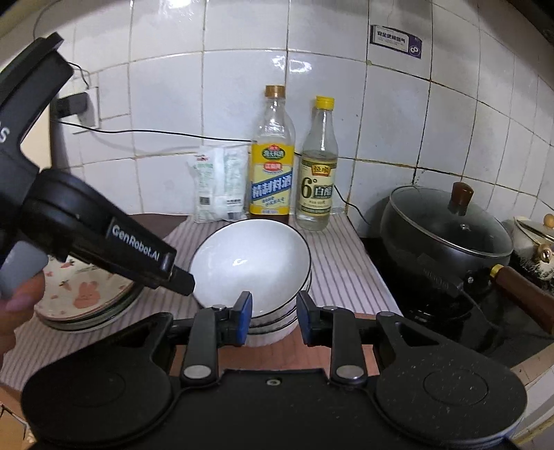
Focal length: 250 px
Question: How far is the surface at column 205, row 95 from where the picture was taken?
A: 0.581 metres
B: 0.413 metres
Answer: B

Question: How far is the surface at column 292, row 359 from where the picture was taken?
A: 0.381 metres
B: 0.253 metres
Answer: B

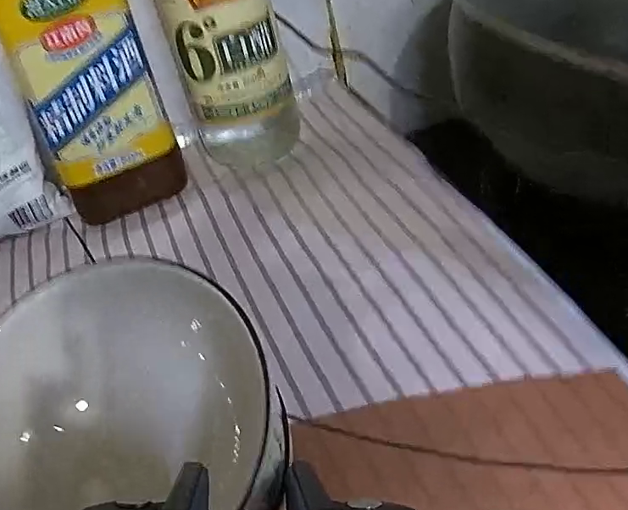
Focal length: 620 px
Question: How far is the surface at column 130, row 28 from where the picture was taken?
A: 0.697 metres
B: 0.327 metres
Answer: B

Question: How far is the surface at column 45, row 424 from where the picture was taken?
A: 0.300 metres
B: 0.180 metres
C: 0.502 metres
D: 0.839 metres
Answer: B

